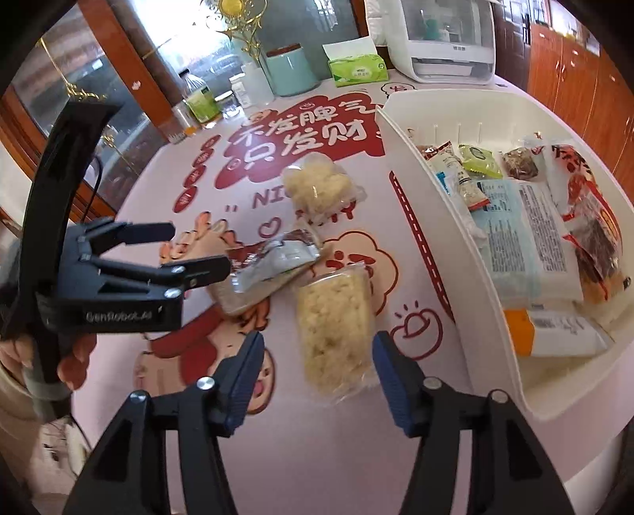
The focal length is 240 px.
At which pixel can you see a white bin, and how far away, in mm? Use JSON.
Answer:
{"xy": [428, 221], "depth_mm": 181}

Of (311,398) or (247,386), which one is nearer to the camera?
(247,386)

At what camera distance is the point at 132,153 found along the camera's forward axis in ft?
3.87

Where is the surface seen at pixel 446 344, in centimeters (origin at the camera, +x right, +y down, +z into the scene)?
(10.1, 5.6, 16.6)

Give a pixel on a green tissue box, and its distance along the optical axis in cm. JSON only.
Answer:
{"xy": [356, 67], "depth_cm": 39.7}

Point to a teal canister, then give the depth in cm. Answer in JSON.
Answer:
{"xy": [293, 71], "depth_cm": 42.4}

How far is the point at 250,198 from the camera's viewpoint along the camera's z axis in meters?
0.31

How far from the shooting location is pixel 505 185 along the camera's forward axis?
176mm

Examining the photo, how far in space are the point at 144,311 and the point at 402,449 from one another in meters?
0.19

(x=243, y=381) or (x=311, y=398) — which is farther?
(x=311, y=398)

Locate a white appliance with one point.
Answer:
(443, 35)

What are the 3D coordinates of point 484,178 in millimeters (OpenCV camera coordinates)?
(179, -101, 201)

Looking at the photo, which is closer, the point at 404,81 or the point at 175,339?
the point at 175,339

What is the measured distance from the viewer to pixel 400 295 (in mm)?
195

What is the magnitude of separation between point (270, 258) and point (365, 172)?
0.544 feet

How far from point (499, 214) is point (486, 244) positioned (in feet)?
0.14

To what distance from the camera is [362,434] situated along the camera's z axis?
5.93 inches

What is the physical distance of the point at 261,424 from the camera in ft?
0.56

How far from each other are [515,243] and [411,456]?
7.36 inches

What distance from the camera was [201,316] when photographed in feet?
0.79

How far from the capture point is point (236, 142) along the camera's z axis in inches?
16.50
